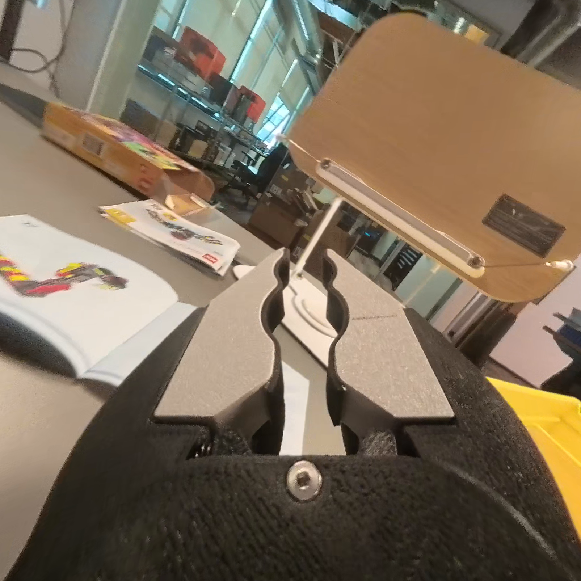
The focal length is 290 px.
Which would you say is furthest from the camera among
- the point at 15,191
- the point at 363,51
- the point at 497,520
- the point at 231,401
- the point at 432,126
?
the point at 363,51

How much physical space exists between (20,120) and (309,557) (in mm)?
563

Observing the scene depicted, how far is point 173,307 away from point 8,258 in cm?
10.0

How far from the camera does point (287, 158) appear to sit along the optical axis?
377.3 centimetres

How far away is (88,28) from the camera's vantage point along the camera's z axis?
254.6 centimetres

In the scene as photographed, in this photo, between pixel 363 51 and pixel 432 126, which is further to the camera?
pixel 363 51

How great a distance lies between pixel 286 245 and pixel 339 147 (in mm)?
2566

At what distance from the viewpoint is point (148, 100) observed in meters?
3.364

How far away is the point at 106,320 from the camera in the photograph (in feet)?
0.606

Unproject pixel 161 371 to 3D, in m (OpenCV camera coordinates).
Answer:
(-0.033, 0.020, 0.077)

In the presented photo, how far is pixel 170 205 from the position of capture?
16.01 inches

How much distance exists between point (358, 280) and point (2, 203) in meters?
0.289

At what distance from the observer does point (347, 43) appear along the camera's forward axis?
176.97 inches

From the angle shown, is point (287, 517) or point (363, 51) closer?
point (287, 517)

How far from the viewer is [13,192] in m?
0.258

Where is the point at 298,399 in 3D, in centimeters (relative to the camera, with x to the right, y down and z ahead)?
(0.7, 8.5, 23.3)

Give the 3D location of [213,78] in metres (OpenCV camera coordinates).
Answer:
(-0.963, -2.688, 3.609)

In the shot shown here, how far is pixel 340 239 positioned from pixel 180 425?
2.809m

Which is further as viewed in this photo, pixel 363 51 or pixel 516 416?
pixel 363 51

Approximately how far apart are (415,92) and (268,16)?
6043 millimetres

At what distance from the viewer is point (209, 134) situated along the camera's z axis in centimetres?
425.0

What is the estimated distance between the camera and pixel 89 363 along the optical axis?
163mm

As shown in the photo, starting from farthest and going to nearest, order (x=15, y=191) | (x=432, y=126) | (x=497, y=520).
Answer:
(x=432, y=126)
(x=15, y=191)
(x=497, y=520)
